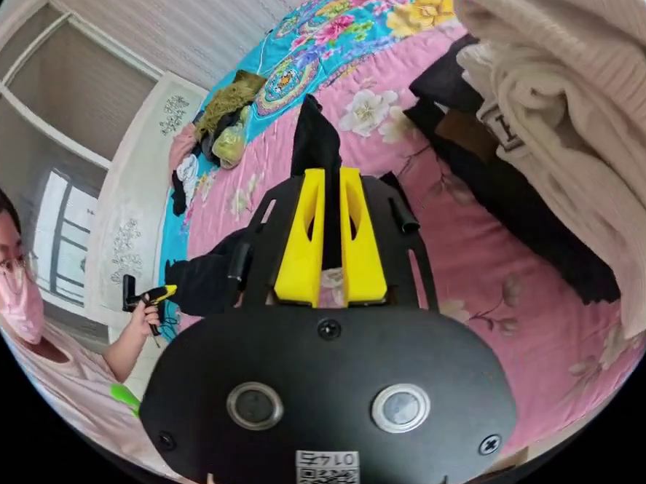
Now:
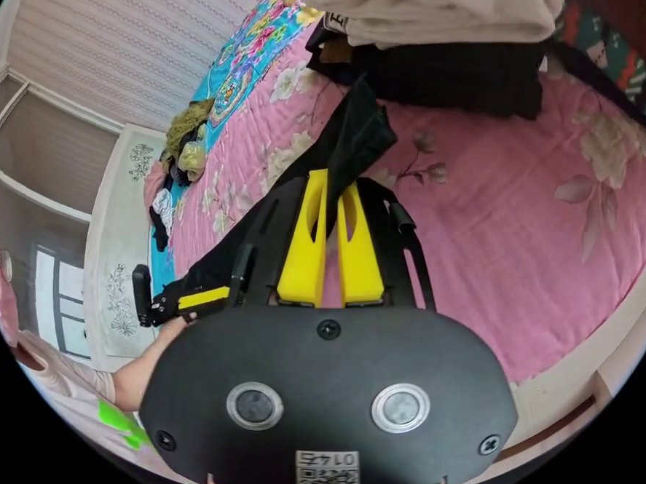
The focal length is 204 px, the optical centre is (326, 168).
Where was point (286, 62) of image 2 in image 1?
[368, 78]
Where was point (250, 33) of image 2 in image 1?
[322, 14]
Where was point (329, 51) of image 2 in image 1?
[453, 124]
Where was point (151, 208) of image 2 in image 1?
[175, 173]
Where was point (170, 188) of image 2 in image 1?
[198, 155]
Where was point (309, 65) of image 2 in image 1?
[407, 111]
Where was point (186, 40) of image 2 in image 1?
[247, 0]
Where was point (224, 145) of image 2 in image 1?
[268, 148]
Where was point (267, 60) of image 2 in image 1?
[340, 60]
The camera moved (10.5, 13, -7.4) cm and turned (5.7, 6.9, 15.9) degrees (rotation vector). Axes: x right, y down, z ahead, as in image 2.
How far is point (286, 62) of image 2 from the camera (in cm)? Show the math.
Same point in image 1: (368, 78)
Lens distortion: too large to triangulate
Estimated depth ≈ 54.0 cm
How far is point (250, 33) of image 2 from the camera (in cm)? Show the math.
Same point in image 1: (322, 14)
Lens distortion: too large to triangulate
Estimated depth ≈ 92.7 cm
